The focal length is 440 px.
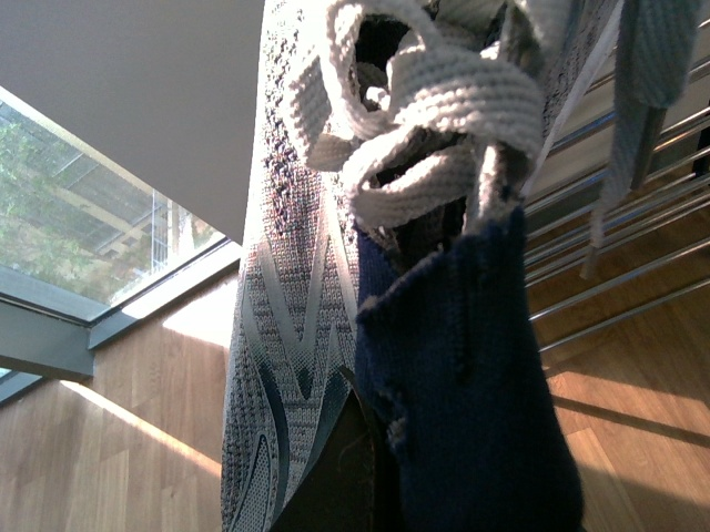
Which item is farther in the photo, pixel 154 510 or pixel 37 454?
pixel 37 454

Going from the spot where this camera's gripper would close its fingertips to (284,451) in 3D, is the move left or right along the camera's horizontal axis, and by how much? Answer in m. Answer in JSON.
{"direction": "left", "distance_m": 0.029}

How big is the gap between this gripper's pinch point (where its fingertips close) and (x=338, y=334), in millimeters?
22

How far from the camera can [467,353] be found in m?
0.061

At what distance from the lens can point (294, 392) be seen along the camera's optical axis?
0.128 metres

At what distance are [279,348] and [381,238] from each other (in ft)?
0.233

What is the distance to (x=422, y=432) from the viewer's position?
0.065m

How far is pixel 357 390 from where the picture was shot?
7.7 cm

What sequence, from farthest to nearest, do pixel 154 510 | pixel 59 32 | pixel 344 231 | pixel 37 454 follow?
pixel 37 454
pixel 154 510
pixel 59 32
pixel 344 231

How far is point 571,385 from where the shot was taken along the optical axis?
71.1 cm

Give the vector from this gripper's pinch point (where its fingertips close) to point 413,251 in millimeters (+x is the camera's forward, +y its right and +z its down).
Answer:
(-28, 1, -25)

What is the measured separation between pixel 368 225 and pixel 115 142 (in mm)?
501

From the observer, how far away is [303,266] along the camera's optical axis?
0.129m

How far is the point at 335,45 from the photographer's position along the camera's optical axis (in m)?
0.067

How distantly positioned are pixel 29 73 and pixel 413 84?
47.6cm

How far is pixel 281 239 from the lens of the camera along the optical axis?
134mm

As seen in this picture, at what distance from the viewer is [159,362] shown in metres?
1.271

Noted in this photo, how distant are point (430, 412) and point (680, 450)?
74.0 cm

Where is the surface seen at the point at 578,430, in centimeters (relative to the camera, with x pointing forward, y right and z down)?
(68.0, 34.7, 24.5)

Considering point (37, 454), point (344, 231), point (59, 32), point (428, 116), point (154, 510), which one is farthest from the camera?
point (37, 454)

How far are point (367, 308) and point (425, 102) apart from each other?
0.104 ft

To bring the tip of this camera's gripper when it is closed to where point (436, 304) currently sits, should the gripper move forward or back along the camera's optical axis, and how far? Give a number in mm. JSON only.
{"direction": "back", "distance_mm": 38}

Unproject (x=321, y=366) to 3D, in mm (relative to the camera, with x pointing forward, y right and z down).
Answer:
(123, -9, 26)

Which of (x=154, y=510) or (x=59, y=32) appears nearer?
(x=59, y=32)

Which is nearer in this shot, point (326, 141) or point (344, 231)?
point (326, 141)

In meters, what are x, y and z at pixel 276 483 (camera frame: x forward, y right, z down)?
(0.128, -0.023, 0.062)

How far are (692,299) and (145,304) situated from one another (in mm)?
1371
